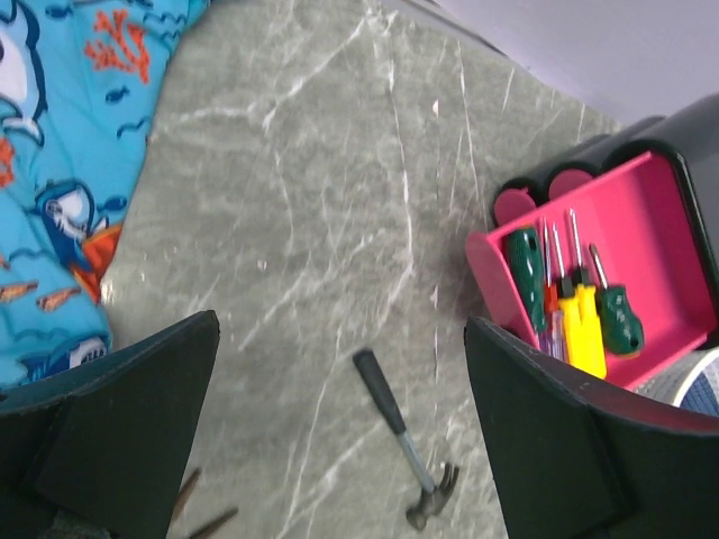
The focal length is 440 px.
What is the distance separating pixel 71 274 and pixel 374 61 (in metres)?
0.319

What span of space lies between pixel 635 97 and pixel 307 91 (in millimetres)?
498

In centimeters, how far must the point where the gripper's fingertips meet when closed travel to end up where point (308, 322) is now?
21.3

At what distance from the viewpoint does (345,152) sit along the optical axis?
39.2 centimetres

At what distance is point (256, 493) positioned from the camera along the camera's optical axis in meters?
0.324

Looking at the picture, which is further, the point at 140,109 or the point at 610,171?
the point at 610,171

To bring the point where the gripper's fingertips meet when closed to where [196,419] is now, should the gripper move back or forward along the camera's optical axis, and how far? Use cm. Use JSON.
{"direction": "back", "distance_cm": 2.0}

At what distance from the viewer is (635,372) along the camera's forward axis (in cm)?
36.7

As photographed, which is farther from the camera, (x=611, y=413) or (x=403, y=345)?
(x=403, y=345)

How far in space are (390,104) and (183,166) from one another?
0.685ft

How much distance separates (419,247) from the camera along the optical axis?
16.85 inches

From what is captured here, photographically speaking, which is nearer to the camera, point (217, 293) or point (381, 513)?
point (217, 293)

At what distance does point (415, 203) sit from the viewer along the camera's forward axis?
1.409ft

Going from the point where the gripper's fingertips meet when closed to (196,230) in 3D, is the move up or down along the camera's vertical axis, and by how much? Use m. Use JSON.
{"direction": "up", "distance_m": 0.048}

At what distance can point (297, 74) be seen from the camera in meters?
0.373

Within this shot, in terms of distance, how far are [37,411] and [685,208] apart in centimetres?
42.7

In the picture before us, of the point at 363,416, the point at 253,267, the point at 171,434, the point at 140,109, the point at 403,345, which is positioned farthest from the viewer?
the point at 403,345

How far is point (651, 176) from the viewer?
0.365 meters

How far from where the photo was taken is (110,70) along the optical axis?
10.85 inches

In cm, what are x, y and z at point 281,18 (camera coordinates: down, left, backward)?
(-21.5, 6.5, -37.0)

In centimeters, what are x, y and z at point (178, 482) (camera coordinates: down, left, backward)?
(5.7, 4.9, -11.9)

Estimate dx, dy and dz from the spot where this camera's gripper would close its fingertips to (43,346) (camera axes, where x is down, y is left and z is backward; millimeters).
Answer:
(22, 161, -81)

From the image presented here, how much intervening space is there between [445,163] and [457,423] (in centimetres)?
26.4

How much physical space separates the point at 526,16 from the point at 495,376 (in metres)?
0.517

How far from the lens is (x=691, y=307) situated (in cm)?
38.5

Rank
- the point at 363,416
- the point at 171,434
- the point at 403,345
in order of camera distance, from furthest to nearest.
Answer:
the point at 403,345
the point at 363,416
the point at 171,434

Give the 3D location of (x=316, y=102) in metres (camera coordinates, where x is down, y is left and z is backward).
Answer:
(-0.147, 0.036, -0.380)
